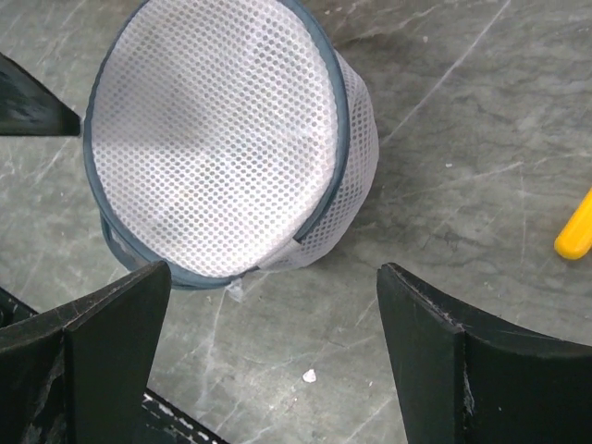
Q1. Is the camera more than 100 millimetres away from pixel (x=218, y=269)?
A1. Yep.

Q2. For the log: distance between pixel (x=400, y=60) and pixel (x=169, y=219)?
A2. 222 millimetres.

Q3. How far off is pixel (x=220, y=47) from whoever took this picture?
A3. 214 millimetres.

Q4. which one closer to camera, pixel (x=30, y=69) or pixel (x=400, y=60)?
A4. Pixel (x=400, y=60).

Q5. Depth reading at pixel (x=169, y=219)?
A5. 230 millimetres.

